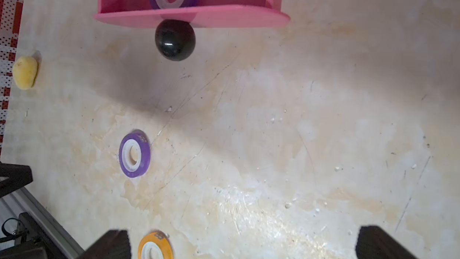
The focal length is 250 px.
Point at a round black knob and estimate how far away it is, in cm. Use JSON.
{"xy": [175, 37], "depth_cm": 18.5}
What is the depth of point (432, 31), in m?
0.183
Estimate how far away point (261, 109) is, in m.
0.249
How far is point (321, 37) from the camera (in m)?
0.223
